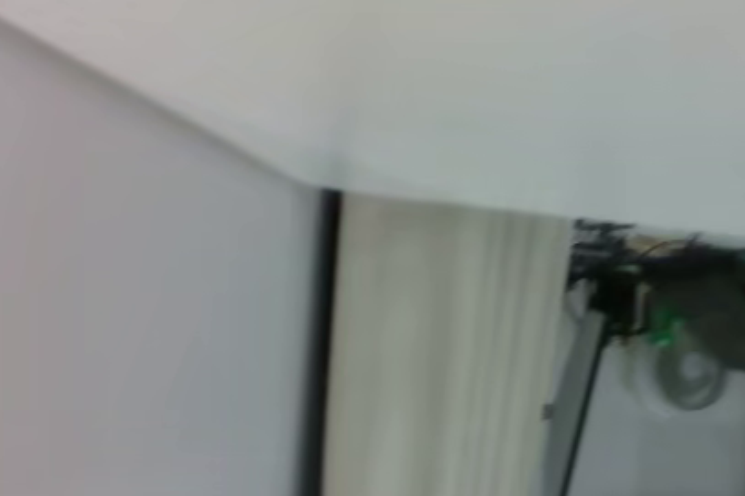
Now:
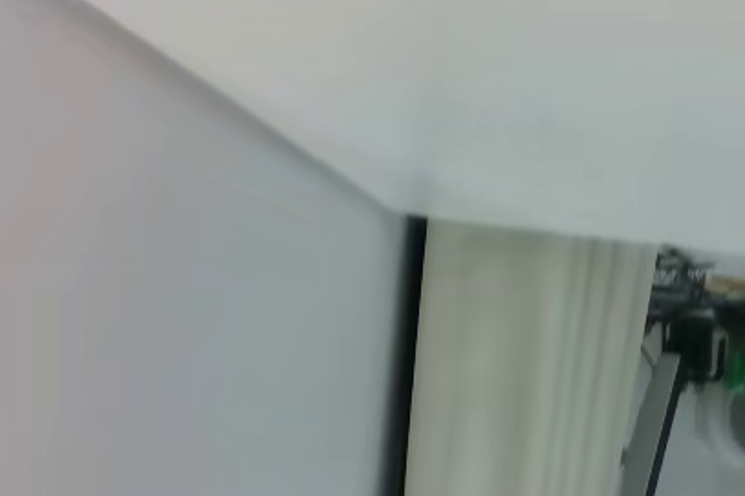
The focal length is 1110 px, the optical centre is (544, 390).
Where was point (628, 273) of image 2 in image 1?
[546, 246]
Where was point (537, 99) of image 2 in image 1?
[437, 105]
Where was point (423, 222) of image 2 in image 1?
[338, 194]
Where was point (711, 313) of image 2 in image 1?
[634, 269]
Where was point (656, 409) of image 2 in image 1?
[580, 365]
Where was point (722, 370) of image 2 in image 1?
[646, 324]
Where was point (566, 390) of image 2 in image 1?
[484, 362]
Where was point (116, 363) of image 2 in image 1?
[19, 363]
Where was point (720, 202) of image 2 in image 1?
[625, 191]
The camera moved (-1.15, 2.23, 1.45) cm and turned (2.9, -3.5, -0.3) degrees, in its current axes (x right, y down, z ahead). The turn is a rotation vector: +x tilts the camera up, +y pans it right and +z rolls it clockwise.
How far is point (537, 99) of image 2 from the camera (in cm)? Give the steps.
Same point in image 1: (437, 105)
Lens distortion: small
Without the rotation = (437, 105) rotated by (-2.9, 3.5, 0.3) degrees = (507, 165)
Disparity in y = 165 - 99 = 66 px
Pixels from centre = 165 - 390 = -225 px
Depth = (focal length × move down - pixels from centre × move ahead) / disparity = (1110 × 2.23 - (-225) × 1.45) / 66 = (2475.3 - (-326.25)) / 66 = 2801.55 / 66 = 42.4 cm
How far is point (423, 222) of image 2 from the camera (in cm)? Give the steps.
Same point in image 1: (338, 194)
Lens distortion: small
Without the rotation = (338, 194) rotated by (-2.9, 3.5, 0.3) degrees = (410, 252)
Disparity in y = 252 - 222 = 30 px
Pixels from centre = 252 - 390 = -138 px
Depth = (focal length × move down - pixels from centre × move ahead) / disparity = (1110 × 2.23 - (-138) × 1.45) / 30 = (2475.3 - (-200.1)) / 30 = 2675.4 / 30 = 89.2 cm
